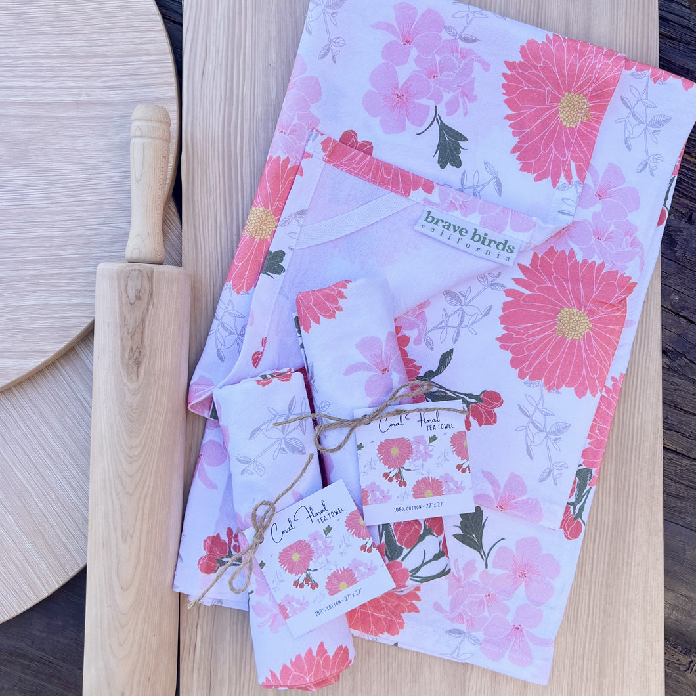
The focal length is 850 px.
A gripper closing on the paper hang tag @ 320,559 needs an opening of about 84 mm.
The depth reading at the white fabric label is 593 mm.
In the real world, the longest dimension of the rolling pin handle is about 105 mm.
